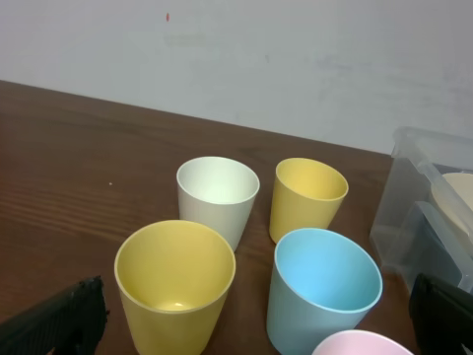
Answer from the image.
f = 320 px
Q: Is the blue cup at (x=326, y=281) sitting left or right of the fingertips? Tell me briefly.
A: Looks like right.
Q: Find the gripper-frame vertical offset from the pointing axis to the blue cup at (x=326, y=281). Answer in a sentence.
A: The up/down move of the end effector in its own frame that lines it up with the blue cup at (x=326, y=281) is 12.6 cm down.
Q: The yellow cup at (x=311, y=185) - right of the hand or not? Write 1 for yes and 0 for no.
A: 1
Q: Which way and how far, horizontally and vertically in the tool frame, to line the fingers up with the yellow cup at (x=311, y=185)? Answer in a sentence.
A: It's 6.8 cm right and 9.3 cm down in the gripper's frame.
